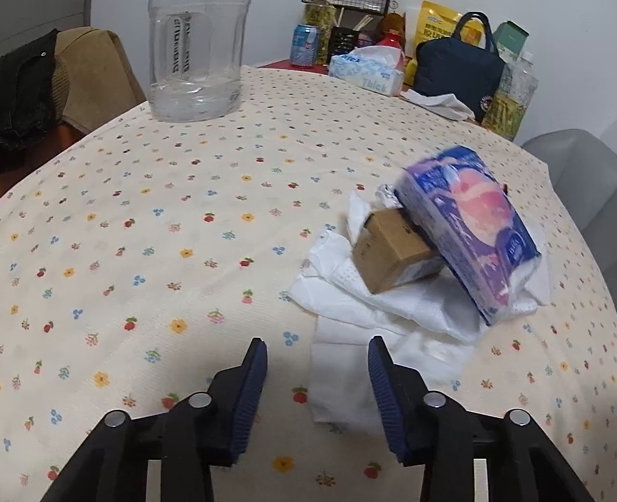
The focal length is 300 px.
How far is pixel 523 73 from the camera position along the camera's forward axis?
421 millimetres

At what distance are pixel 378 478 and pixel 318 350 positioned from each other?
0.066m

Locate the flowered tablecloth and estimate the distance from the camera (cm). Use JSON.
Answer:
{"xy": [134, 232], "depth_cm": 16.8}

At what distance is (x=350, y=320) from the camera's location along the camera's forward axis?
0.144 meters

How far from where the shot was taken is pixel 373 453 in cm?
10.1

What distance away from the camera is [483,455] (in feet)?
0.183

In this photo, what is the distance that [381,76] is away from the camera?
0.485m

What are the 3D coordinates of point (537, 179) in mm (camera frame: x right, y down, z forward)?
(411, -137, 404)

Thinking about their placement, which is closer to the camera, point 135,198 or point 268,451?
point 268,451

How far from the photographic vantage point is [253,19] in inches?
32.66

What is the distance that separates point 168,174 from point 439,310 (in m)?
0.220

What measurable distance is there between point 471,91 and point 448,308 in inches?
26.52

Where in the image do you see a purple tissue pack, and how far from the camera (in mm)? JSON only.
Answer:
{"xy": [469, 227], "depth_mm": 103}

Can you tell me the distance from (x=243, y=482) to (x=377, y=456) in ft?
0.186

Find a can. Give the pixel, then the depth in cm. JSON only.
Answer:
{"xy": [306, 50], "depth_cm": 59.8}

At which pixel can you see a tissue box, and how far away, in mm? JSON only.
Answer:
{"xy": [366, 71], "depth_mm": 492}

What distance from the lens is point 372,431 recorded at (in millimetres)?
108

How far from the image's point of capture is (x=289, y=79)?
49.9cm

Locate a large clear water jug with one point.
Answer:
(196,45)

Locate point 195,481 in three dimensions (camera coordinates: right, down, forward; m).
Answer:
(-0.025, 0.048, 0.045)

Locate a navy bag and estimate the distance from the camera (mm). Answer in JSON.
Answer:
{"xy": [457, 76], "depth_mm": 544}

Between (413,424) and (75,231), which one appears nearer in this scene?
(413,424)

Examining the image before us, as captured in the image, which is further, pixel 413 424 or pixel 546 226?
pixel 546 226
